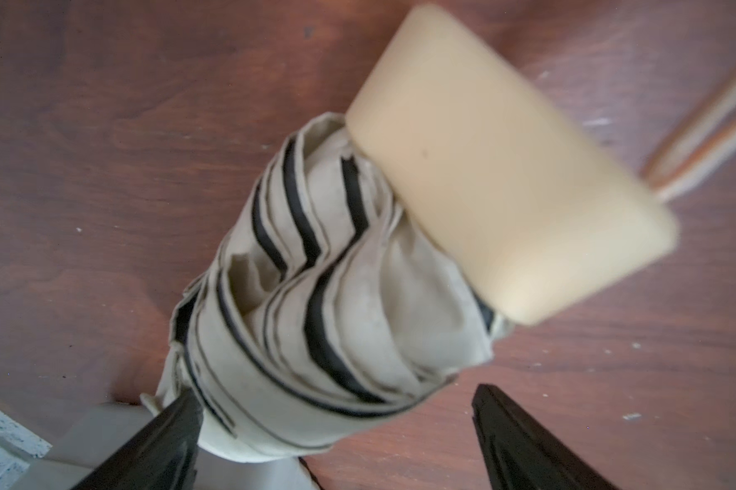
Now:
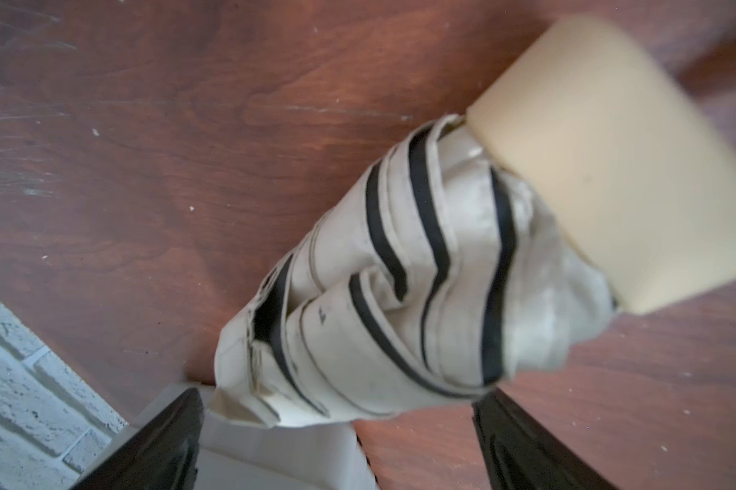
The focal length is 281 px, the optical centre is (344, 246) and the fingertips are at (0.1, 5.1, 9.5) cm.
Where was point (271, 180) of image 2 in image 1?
[153, 203]
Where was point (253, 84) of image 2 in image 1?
[113, 109]
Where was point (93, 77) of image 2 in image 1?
out of view
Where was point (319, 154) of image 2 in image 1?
[194, 178]
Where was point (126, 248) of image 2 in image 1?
[17, 271]
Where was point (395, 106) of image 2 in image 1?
[254, 135]
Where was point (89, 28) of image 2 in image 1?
out of view
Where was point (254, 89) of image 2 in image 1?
[116, 113]
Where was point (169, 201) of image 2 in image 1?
[53, 223]
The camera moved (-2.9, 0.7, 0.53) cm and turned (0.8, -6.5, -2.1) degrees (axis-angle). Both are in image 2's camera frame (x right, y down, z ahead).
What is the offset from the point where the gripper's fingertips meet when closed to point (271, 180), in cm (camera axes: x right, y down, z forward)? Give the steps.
In image 1: (153, 203)
Lens distortion: small
Corrected for the turn = (153, 203) rotated by (-0.8, 6.5, 2.1) degrees = (198, 204)
Disparity in x = 198 - 271 = -73 px
Pixels from centre = 198 - 344 = -146 px
Depth = (focal length * move right - pixels from centre * move ahead) / disparity = (281 * (-2.9) - (-146) * 0.53) / (-73) = (-814.9 - (-77.38)) / (-73) = -737.52 / (-73) = 10.1 cm
Right of the camera ≈ -2.6 cm
Down from the camera ≈ -2.2 cm
Offset = (right, down, depth) - fingertips = (-2.6, -2.2, 10.1) - (0.1, 5.1, 9.5) = (-2.7, -7.3, 0.6) cm
Would closing now pinch that exact spot? no
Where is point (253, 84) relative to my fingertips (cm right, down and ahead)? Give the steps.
In image 1: (113, 109)
Lens distortion: small
Corrected for the turn = (113, 109) rotated by (-0.8, 6.5, 2.1) degrees = (168, 117)
Disparity in x = 168 - 253 = -85 px
Pixels from centre = 168 - 344 = -176 px
Depth = (focal length * move right - pixels from centre * move ahead) / disparity = (281 * (-2.9) - (-176) * 0.53) / (-85) = (-814.9 - (-93.28)) / (-85) = -721.62 / (-85) = 8.5 cm
Right of the camera ≈ -2.8 cm
Down from the camera ≈ -4.6 cm
Offset = (right, down, depth) - fingertips = (-2.8, -4.6, 8.5) - (0.1, 5.1, 9.5) = (-2.9, -9.7, -1.0) cm
Would closing now pinch that exact spot? no
